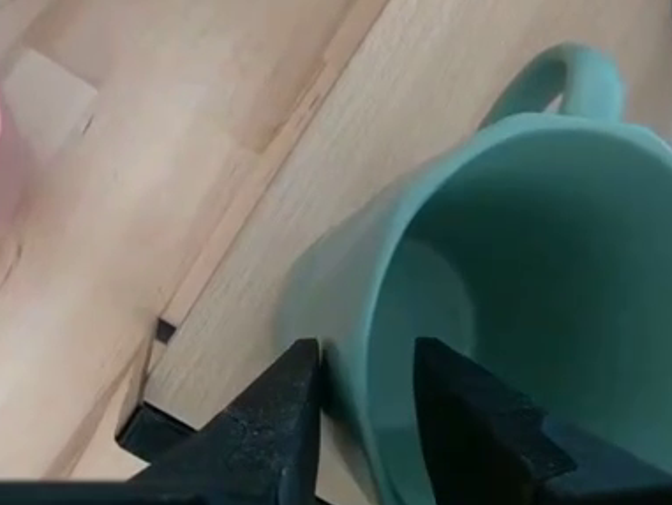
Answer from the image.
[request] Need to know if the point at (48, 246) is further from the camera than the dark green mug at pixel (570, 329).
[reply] yes
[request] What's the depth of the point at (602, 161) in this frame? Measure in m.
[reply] 0.108 meters
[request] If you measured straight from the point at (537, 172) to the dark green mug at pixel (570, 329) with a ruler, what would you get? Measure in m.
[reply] 0.046 meters
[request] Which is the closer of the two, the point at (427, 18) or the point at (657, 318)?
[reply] the point at (657, 318)
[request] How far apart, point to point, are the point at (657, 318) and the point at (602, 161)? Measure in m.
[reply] 0.039 meters
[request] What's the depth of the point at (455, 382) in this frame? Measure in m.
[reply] 0.086 meters
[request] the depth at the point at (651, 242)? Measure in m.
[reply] 0.119 meters
